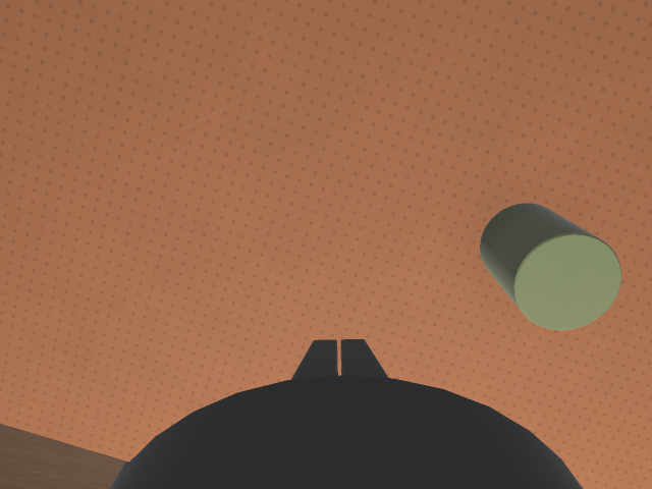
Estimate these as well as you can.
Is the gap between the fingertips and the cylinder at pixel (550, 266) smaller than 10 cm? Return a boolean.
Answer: false
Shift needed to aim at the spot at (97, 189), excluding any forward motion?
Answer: 16.2 cm left and 0.3 cm up
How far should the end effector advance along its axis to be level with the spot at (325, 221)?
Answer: 20.1 cm
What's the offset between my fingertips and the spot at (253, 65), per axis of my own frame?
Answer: 5.2 cm left, 8.3 cm up and 20.5 cm forward
